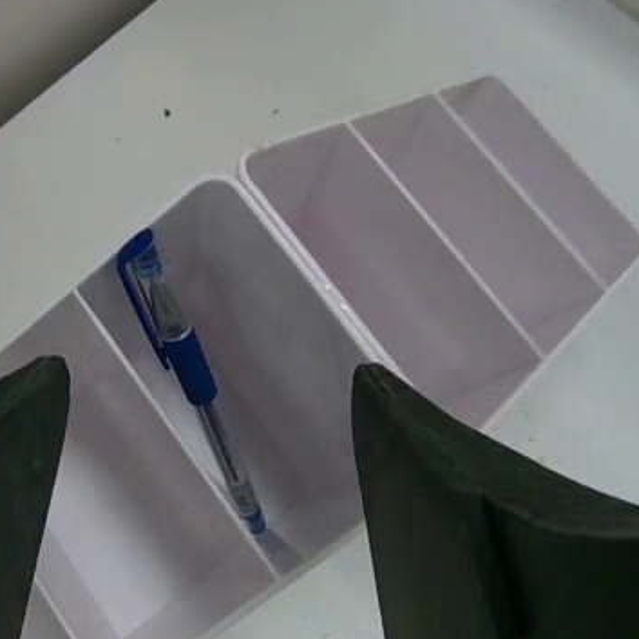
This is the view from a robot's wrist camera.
| finger-to-blue pen near (172, 337) gap | 54 mm |
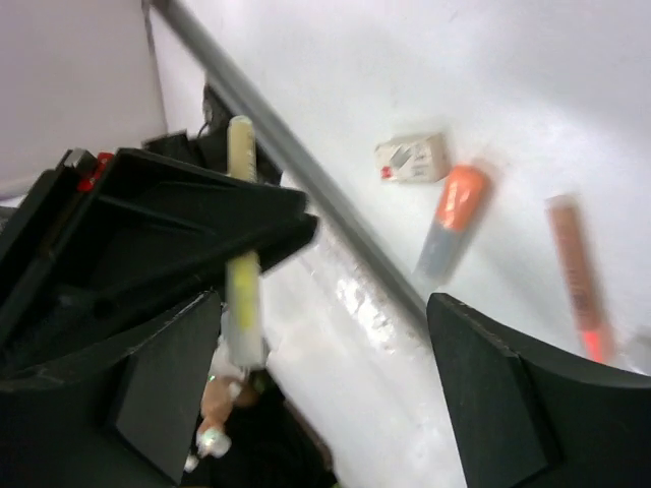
| finger-to-metal rail near (227, 80) gap | 433 mm |
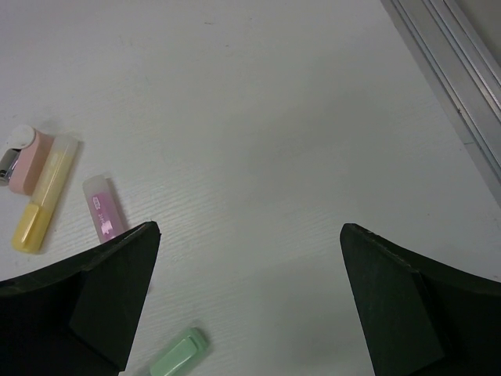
| finger-to-yellow highlighter near (35, 219) gap | 237 mm |
